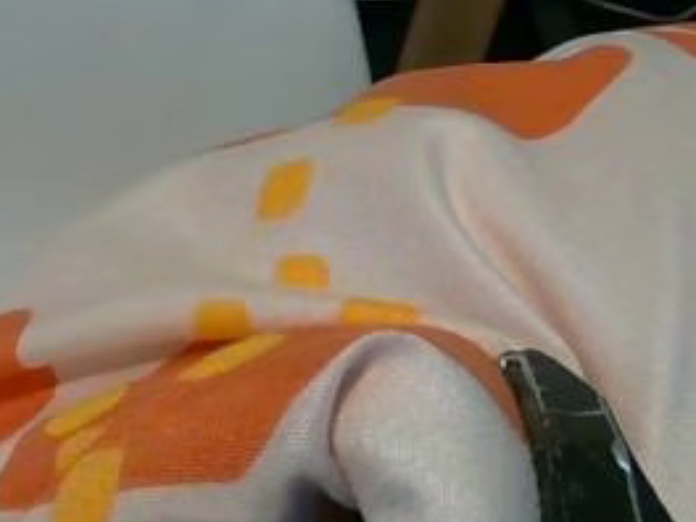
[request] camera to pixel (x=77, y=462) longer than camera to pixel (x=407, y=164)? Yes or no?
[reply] No
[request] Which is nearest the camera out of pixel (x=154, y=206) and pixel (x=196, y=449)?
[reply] Pixel (x=196, y=449)
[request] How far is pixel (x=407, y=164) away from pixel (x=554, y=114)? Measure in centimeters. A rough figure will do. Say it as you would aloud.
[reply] Three centimetres
